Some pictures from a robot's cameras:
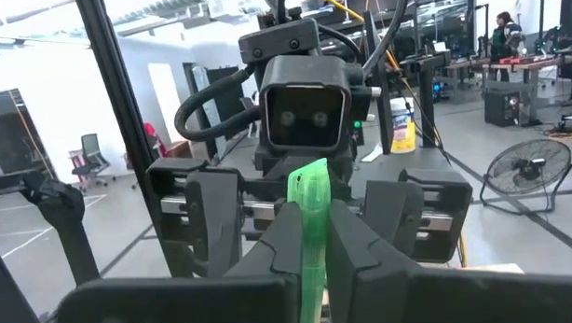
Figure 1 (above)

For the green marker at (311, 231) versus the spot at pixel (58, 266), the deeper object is the spot at pixel (58, 266).
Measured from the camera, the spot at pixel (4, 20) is 392 centimeters away.
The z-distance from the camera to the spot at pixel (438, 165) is 107 centimeters.
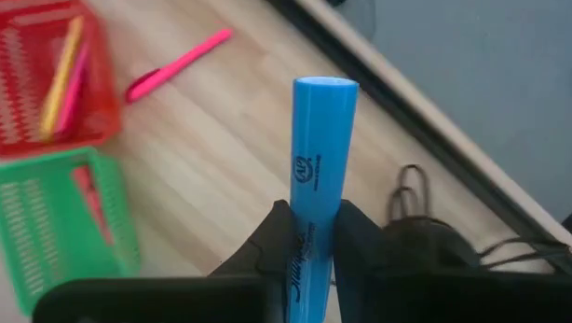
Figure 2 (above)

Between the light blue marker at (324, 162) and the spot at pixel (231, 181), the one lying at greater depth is the spot at pixel (231, 181).
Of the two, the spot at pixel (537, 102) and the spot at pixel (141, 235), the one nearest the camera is the spot at pixel (141, 235).
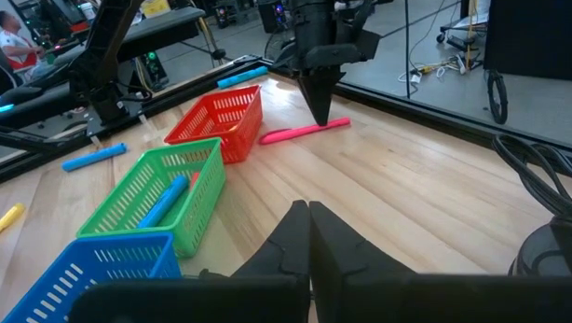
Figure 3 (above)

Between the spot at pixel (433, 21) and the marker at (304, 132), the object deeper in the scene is the spot at pixel (433, 21).
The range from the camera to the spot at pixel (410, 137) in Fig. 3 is 38 centimeters.
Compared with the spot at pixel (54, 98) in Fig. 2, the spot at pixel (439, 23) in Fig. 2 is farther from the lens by 86 centimeters.
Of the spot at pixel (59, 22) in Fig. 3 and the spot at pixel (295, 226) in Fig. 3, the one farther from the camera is the spot at pixel (59, 22) in Fig. 3.
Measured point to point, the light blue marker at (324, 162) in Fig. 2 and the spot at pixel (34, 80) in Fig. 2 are 38 centimeters apart.
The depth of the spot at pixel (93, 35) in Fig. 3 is 54 centimeters.
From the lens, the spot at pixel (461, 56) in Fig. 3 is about 252 centimeters away.
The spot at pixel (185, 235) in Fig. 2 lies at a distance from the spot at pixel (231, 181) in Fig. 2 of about 8 centimeters.
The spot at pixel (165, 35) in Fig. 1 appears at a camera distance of 557 centimeters.
